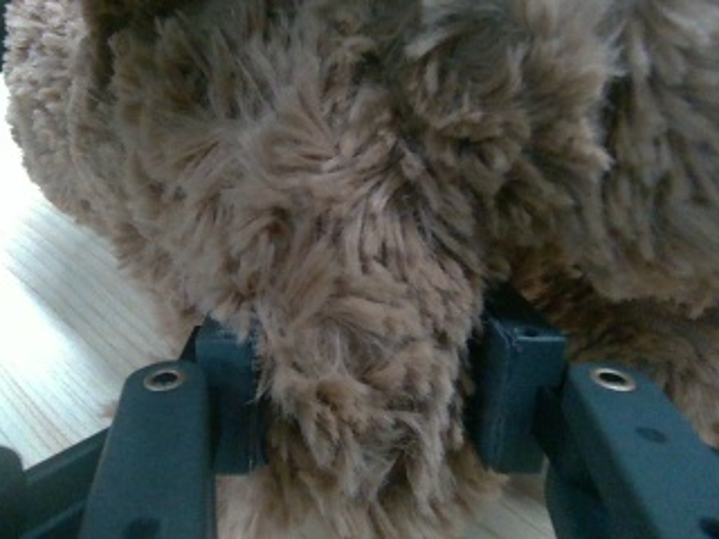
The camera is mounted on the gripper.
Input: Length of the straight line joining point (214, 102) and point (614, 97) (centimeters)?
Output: 5.9 cm
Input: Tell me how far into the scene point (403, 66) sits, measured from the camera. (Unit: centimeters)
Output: 7.1 cm
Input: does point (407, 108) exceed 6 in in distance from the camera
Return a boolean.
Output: False
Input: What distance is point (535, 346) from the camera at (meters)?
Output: 0.074 m
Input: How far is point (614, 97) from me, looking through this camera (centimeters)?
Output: 7.1 cm
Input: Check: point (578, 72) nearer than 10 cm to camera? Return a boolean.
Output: True
